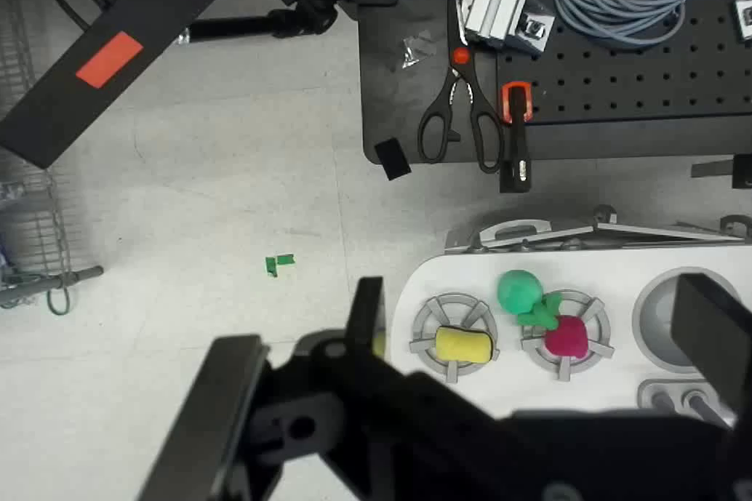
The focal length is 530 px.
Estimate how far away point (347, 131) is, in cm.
131.0
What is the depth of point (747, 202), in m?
1.266
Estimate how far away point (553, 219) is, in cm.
130.2
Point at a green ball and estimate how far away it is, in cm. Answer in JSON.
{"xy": [518, 285], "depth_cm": 79.6}
